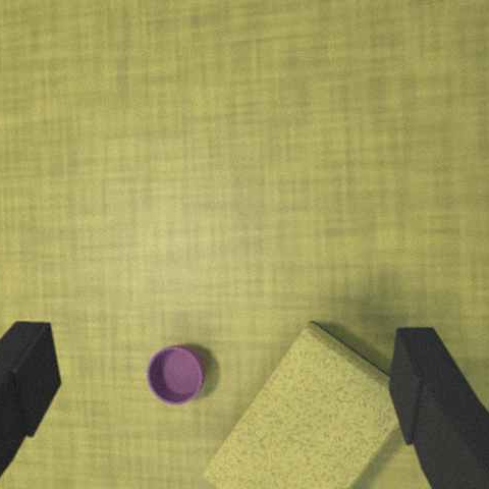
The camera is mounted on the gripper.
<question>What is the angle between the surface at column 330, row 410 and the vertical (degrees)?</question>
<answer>90°</answer>
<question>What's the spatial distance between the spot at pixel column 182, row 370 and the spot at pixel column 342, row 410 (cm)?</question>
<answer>10 cm</answer>
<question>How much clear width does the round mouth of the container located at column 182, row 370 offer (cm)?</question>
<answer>3 cm</answer>
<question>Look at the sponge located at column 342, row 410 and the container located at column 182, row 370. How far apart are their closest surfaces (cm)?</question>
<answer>3 cm</answer>
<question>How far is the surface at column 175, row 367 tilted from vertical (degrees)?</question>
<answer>90°</answer>
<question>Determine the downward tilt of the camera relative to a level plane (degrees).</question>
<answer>77°</answer>
